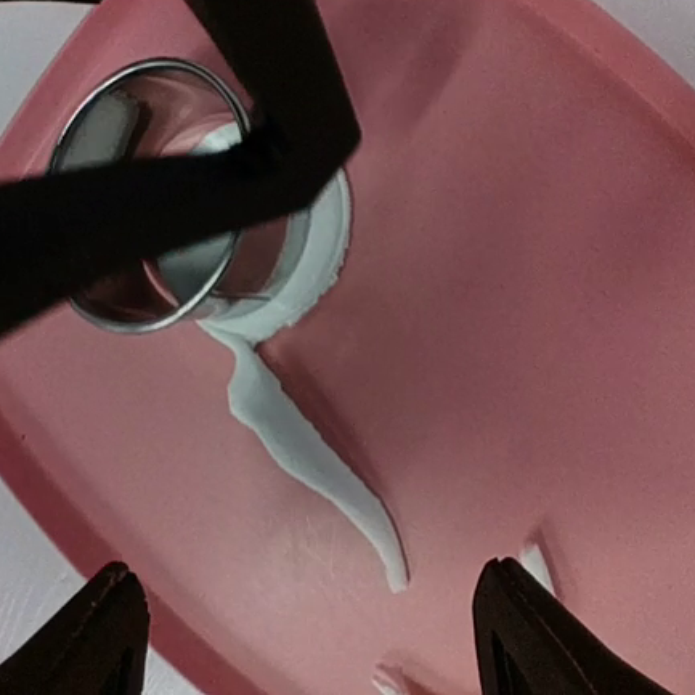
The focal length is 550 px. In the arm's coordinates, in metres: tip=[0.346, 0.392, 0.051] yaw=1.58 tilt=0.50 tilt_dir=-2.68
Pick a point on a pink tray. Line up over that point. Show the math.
Pink tray: pixel (572, 342)
Spot straight below the gripper: (367, 498)
Error right in the image ≈ 0.052 m
Error up in the image ≈ 0.043 m
Image right, in the arm's axes = (cos(yaw), sin(yaw)) = (cos(1.58), sin(1.58)) = (-0.009, 1.000)
Image up, in the arm's axes = (-sin(yaw), cos(yaw)) = (-1.000, -0.009)
Move = error right × image right + error up × image up = 0.052 × (-0.009, 1.000) + 0.043 × (-1.000, -0.009) = (-0.043, 0.052) m
New position = tip + move = (0.346, 0.392) + (-0.043, 0.052) = (0.303, 0.444) m
Distance to move = √((-0.043)² + 0.052²) = 0.067 m
Already lined up (within 0.02 m)? 0.067 ≥ 0.02, so no
